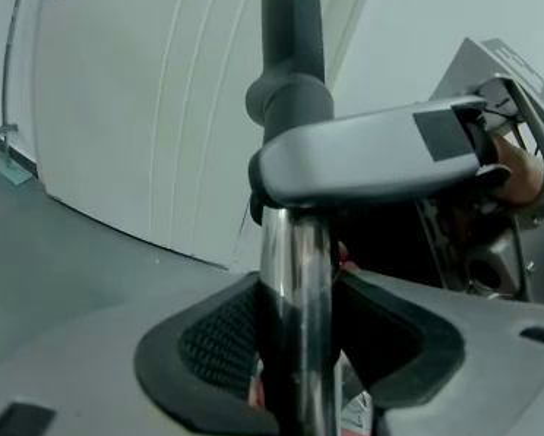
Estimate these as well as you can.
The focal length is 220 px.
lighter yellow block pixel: Lighter yellow block not found.
